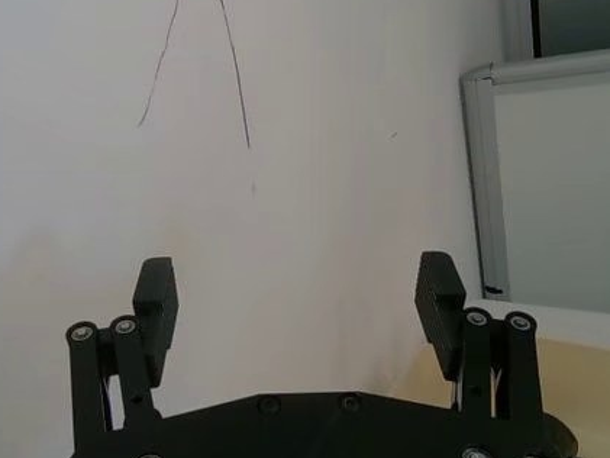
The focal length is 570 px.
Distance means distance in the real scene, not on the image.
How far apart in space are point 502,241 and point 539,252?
3.9 cm

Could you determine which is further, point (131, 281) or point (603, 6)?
point (603, 6)

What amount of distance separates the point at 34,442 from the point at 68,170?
0.335 ft

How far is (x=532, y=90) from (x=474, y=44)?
109 millimetres

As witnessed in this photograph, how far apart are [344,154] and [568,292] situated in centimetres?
35.2

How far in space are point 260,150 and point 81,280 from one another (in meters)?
0.127

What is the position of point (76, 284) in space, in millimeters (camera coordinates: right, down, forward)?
(-89, 22, 219)

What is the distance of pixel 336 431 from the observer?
123 mm

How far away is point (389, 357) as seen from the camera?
18.48 inches

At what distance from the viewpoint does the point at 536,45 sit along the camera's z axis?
788 millimetres

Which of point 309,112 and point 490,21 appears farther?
point 490,21

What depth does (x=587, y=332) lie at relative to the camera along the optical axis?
0.507m

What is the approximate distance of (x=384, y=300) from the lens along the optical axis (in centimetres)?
45.6

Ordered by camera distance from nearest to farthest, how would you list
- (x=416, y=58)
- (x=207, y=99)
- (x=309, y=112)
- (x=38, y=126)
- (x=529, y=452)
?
(x=529, y=452) < (x=38, y=126) < (x=207, y=99) < (x=309, y=112) < (x=416, y=58)

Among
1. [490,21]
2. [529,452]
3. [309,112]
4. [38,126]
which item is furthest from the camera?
[490,21]

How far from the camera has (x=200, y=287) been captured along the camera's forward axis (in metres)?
0.281

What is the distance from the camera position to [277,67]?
1.050ft

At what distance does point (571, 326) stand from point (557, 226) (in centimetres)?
11.3

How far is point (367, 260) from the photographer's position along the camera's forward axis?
0.429 m

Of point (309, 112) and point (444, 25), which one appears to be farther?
point (444, 25)

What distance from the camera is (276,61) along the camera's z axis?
31.8 cm

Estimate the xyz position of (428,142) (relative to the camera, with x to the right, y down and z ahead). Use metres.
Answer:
(0.111, -0.078, 0.517)

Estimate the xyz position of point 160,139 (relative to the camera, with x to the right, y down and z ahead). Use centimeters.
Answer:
(-6.4, -3.9, 24.9)
